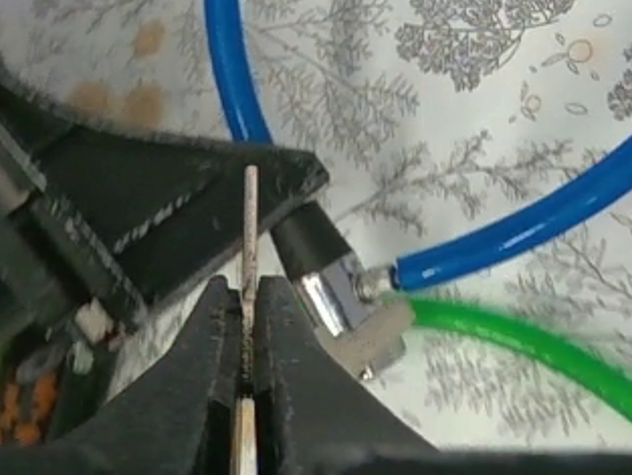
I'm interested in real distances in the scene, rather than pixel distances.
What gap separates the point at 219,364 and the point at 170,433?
0.02 metres

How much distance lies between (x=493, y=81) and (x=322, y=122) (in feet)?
0.26

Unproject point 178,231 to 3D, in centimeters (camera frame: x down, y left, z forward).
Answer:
(-0.2, 4.3, 27.0)

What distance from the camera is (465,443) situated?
0.34 metres

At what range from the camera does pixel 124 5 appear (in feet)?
1.53

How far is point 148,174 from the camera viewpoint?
272 millimetres

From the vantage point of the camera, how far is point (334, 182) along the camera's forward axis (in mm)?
381

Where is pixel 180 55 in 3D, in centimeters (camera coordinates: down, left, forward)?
(-9.3, 6.9, 43.7)

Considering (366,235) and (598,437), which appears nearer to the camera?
(598,437)

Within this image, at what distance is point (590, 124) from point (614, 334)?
7.7cm

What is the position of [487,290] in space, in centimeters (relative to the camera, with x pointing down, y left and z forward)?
(2.0, -6.4, 34.0)

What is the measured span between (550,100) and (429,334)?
10.2cm

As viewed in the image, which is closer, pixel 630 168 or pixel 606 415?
pixel 630 168

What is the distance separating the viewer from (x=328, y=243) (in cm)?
28.8

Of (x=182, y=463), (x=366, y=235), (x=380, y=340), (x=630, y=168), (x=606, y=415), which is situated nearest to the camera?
(x=182, y=463)

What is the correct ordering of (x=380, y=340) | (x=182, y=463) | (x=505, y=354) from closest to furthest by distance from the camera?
(x=182, y=463), (x=380, y=340), (x=505, y=354)

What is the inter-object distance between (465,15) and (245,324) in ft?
0.90

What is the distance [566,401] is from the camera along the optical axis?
0.32m

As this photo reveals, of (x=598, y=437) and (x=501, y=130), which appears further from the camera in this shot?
(x=501, y=130)

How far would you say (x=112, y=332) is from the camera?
249mm

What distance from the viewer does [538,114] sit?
1.118 ft

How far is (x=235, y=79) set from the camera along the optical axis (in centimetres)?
28.9
